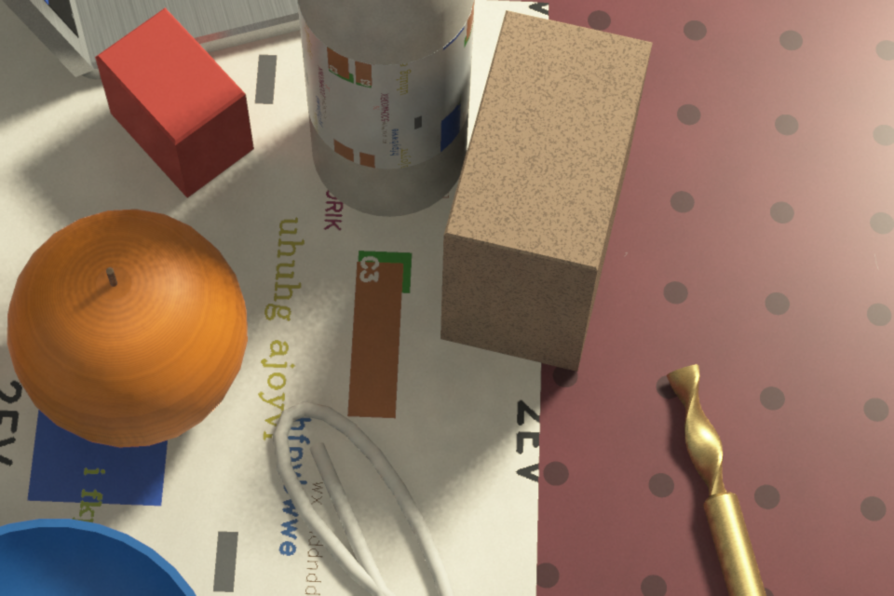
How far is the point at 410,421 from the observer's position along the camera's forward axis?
29.99 inches

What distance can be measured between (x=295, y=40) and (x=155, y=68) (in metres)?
0.077

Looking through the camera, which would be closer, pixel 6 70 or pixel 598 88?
pixel 598 88

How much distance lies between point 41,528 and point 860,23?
376 millimetres

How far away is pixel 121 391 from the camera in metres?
0.698

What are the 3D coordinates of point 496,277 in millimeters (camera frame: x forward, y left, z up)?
(711, -17, 7)

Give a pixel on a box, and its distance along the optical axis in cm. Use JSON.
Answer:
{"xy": [540, 189], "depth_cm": 69.8}

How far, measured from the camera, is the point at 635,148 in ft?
2.652

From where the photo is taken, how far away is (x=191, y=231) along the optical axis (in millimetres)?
727

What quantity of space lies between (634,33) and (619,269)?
0.104 metres

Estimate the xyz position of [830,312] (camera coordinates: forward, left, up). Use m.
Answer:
(0.782, -0.144, -0.005)

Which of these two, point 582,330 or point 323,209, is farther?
point 323,209

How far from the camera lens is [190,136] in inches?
29.87

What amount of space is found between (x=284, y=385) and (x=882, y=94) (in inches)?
10.30

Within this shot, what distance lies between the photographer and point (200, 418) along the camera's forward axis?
72.5 cm

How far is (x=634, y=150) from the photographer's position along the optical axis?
80.8 cm

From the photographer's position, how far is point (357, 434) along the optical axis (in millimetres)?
754
